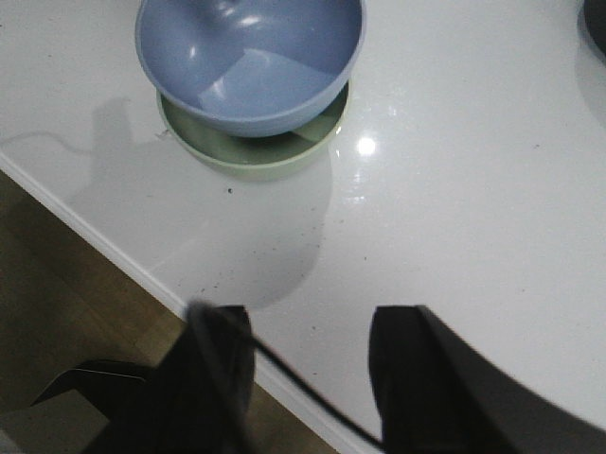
Operator: Estimate depth: the spot at (178,344).
Robot: roughly 9.5cm
Operator: Looking at this photo, what's the depth of the spot at (518,326)?
Robot: roughly 31.6cm
Operator: Depth-wise, which is further back, the spot at (393,340) or the spot at (501,229)?
Robot: the spot at (501,229)
Operator: From where this photo was taken, how far away is the spot at (407,129)?
Robot: roughly 38.0cm
Operator: Which one is farther, camera-wise: the spot at (492,39) or the spot at (482,363)?
Robot: the spot at (492,39)
Operator: Work out how far the spot at (482,363) is from the spot at (501,229).
Robot: roughly 28.7cm
